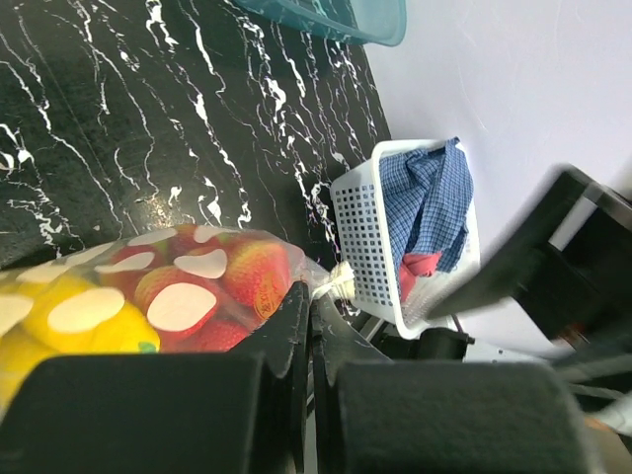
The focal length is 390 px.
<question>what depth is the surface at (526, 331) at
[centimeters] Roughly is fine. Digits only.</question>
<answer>78</answer>
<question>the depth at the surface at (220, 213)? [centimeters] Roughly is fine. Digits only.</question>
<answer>42</answer>
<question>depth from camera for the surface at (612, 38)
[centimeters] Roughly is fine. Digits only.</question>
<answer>52</answer>
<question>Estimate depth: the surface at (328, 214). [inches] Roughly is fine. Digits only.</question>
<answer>22</answer>
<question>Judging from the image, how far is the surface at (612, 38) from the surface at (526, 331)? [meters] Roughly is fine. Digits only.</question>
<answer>0.53</answer>
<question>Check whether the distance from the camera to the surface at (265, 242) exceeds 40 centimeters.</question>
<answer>nope</answer>
